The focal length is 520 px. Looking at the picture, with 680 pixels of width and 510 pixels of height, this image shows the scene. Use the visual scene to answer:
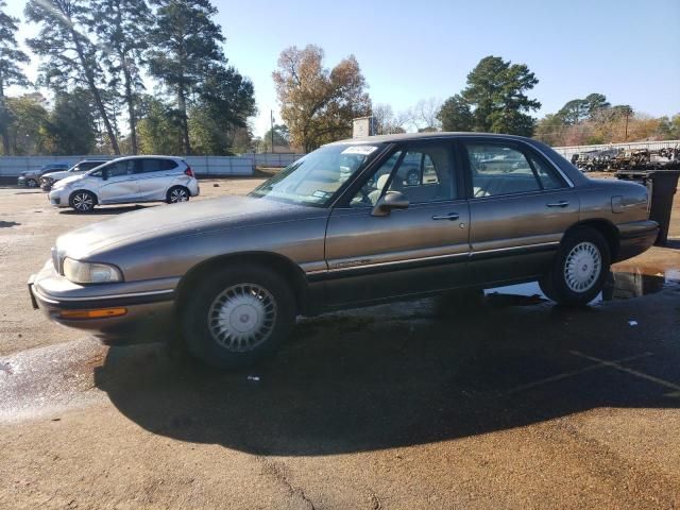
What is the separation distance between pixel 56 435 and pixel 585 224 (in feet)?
15.7

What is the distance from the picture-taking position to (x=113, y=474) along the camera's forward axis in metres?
2.62

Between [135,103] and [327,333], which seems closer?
[327,333]

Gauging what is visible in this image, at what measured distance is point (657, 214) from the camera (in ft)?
27.3

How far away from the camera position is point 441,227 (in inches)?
169

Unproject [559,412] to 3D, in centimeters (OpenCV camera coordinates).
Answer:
(135, 97, 317)

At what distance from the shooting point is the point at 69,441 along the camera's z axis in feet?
9.61

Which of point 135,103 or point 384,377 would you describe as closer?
point 384,377

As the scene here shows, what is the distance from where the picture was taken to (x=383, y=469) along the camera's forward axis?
8.61 feet

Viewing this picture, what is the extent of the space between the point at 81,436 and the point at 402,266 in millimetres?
2517

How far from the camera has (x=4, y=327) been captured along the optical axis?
495cm

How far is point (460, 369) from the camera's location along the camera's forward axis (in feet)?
12.5

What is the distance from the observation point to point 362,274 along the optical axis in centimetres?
405

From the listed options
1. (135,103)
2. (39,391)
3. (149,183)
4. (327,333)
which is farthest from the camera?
(135,103)

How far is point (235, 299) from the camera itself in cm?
376

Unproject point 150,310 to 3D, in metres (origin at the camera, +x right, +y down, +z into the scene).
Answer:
(-1.28, 0.38, 3.48)

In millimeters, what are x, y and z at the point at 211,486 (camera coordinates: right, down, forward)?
(-624, 1127, 2512)

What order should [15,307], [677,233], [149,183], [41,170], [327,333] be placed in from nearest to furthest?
1. [327,333]
2. [15,307]
3. [677,233]
4. [149,183]
5. [41,170]

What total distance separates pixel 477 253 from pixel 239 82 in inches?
2011

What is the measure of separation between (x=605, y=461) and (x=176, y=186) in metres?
15.3

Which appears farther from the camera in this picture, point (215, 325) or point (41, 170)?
point (41, 170)

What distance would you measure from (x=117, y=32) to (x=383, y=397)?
50214 mm

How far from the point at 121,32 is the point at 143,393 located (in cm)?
4970
